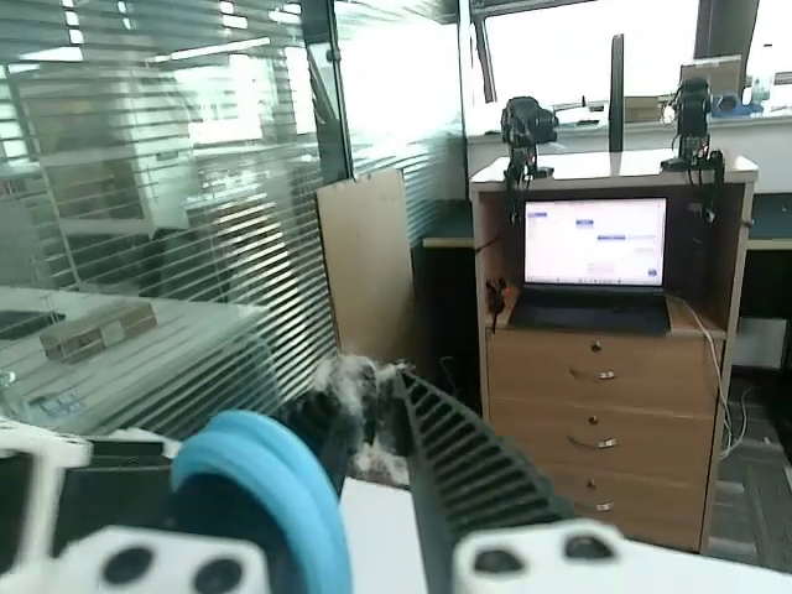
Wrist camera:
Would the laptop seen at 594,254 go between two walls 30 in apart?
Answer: Yes
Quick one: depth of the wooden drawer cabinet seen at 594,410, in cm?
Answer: About 130.4 cm
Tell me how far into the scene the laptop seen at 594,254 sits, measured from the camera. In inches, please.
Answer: About 54.9 in
